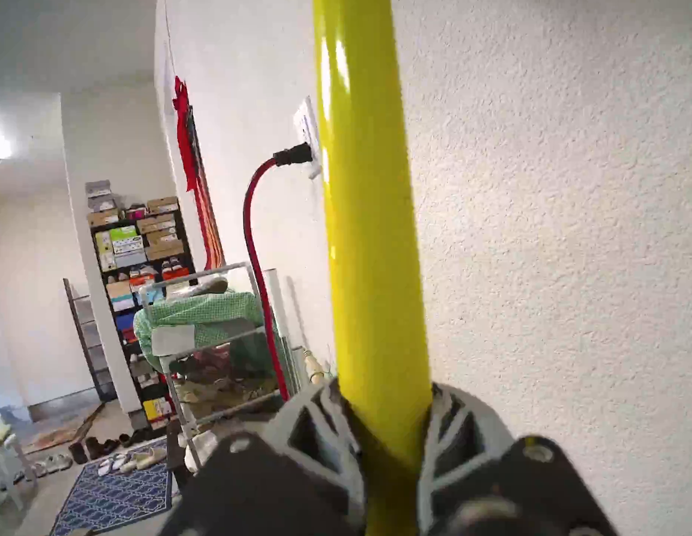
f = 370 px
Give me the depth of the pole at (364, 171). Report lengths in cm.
9.5 centimetres
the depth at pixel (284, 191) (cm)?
73.4 centimetres
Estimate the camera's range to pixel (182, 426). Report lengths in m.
0.875 metres
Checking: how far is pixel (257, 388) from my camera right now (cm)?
99.9 centimetres
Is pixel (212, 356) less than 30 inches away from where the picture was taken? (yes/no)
No
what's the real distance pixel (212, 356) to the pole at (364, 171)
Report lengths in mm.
1031 millimetres
